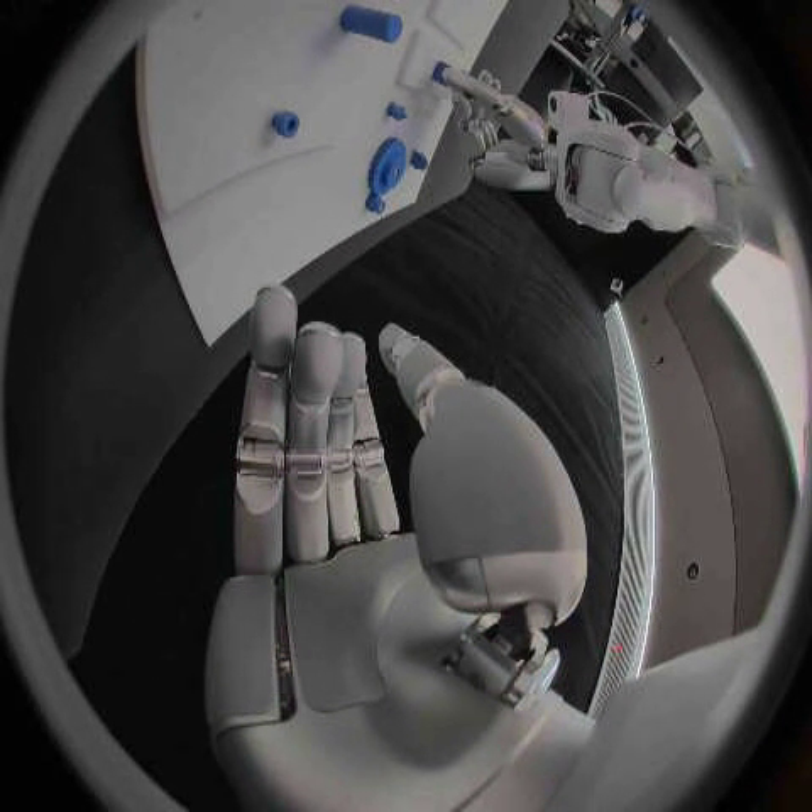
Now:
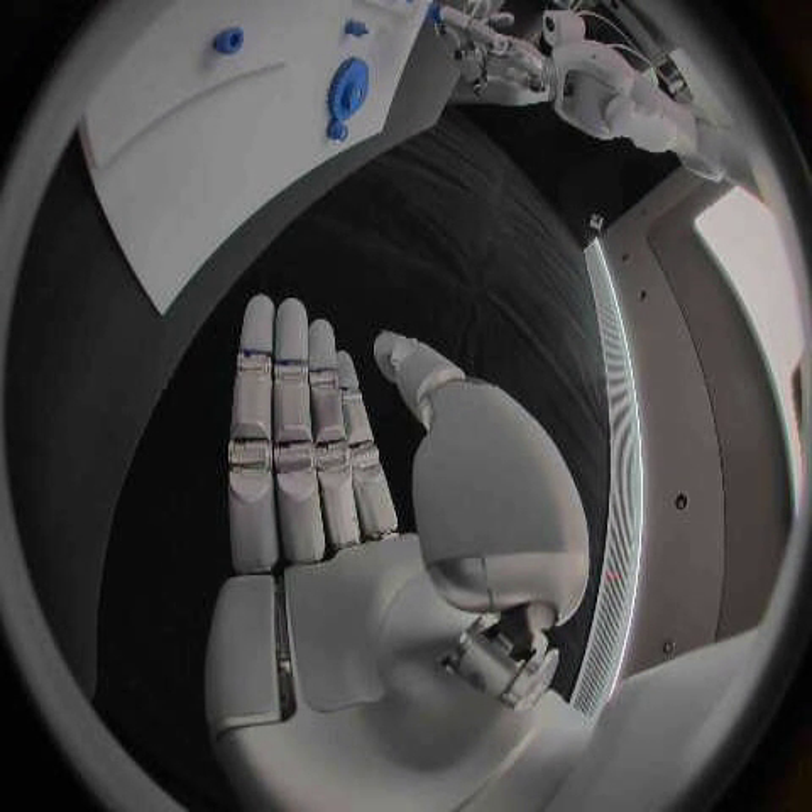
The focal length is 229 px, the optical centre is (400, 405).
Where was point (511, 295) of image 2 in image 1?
[530, 359]
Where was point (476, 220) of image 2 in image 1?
[499, 284]
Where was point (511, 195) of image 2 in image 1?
[535, 259]
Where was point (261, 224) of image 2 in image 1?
[304, 279]
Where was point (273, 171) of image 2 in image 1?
[318, 236]
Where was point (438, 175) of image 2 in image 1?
[466, 237]
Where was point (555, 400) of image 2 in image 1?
[570, 465]
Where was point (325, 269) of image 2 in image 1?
[354, 320]
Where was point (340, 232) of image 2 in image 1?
[371, 286]
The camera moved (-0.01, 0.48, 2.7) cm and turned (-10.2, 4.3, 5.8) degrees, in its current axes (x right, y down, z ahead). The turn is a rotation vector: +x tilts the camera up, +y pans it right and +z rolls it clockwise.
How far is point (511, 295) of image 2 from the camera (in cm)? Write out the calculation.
Same point in image 1: (530, 359)
Lens distortion: too large to triangulate
Depth ≈ 110.9 cm
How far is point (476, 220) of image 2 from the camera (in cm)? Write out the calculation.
Same point in image 1: (499, 284)
Lens distortion: too large to triangulate
Depth ≈ 109.7 cm
